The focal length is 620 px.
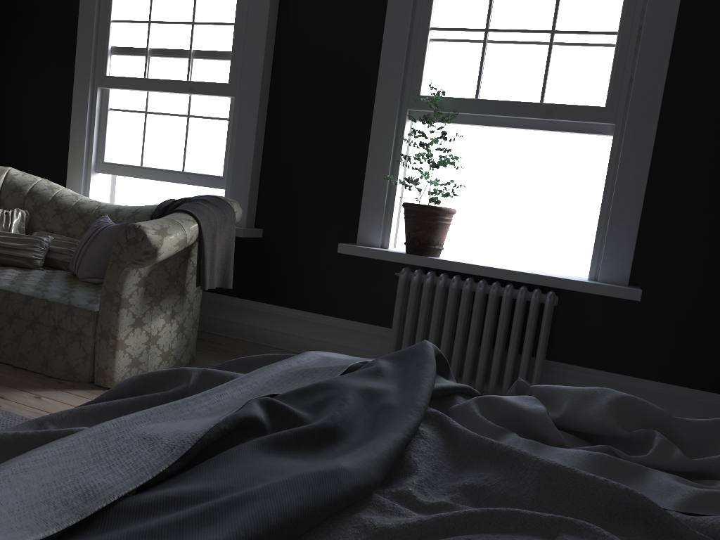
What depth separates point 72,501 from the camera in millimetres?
877

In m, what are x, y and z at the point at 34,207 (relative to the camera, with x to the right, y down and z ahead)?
(-2.53, -0.58, 4.85)

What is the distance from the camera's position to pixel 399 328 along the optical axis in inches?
167

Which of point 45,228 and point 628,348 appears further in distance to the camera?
point 45,228

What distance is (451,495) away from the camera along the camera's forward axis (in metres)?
1.19

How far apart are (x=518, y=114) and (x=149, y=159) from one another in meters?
3.05

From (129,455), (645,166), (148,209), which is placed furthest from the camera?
(148,209)

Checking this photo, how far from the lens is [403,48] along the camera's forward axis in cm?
431

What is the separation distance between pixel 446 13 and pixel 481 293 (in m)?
1.92

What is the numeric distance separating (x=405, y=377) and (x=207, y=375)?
0.52 m

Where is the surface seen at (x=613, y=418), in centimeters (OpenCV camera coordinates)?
(59, 32, 146)

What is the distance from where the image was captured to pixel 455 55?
13.9ft

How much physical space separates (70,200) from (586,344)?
397cm

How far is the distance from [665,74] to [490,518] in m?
3.56

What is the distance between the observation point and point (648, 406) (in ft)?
4.82

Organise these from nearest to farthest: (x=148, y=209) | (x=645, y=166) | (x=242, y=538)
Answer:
(x=242, y=538) → (x=645, y=166) → (x=148, y=209)

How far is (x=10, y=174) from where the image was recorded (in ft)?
16.3

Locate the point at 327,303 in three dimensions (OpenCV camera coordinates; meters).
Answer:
(-0.25, 0.16, 4.80)

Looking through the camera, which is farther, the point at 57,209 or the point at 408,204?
the point at 57,209

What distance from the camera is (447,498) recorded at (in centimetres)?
117

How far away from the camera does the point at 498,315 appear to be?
4333mm

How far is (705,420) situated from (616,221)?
2653mm
